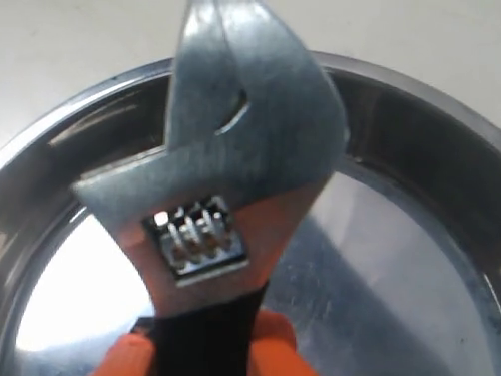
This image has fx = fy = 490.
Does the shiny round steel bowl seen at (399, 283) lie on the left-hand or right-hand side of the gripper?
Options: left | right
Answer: right
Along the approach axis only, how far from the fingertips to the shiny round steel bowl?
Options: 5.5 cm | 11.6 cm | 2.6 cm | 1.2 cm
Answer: 5.5 cm
